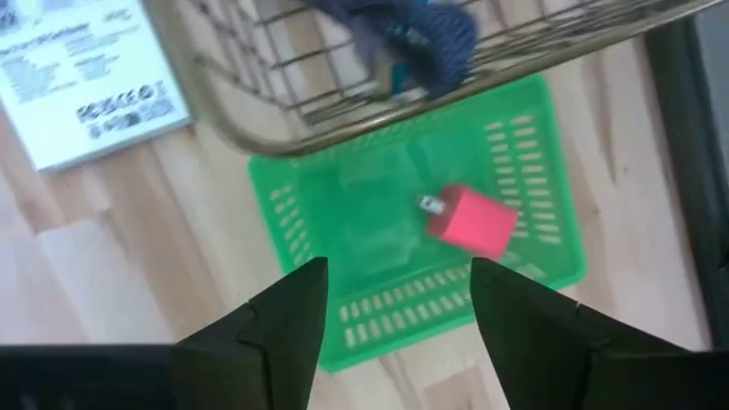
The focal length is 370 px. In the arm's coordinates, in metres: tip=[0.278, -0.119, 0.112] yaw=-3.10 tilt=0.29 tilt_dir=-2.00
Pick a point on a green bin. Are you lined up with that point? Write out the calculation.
Green bin: at (343, 216)
Where the gripper would land: (357, 219)
Gap right in the picture: about -0.009 m
Gap up in the picture: about 0.001 m
Picture right, in the arm's axes = (cos(yaw), sin(yaw)) = (cos(-3.10), sin(-3.10)) = (-0.999, -0.042)
Picture up, in the arm's axes = (-sin(yaw), cos(yaw)) = (0.042, -0.999)
Move = gap right * picture right + gap up * picture up = -0.009 * (-0.999, -0.042) + 0.001 * (0.042, -0.999) = (0.009, -0.001) m
Target = tip + move = (0.278, -0.119) + (0.009, -0.001) = (0.287, -0.120) m
Distance to move = sqrt(0.009^2 + (-0.001)^2) = 0.009 m
Lined up (within 0.02 m)? 0.009 < 0.02, so yes
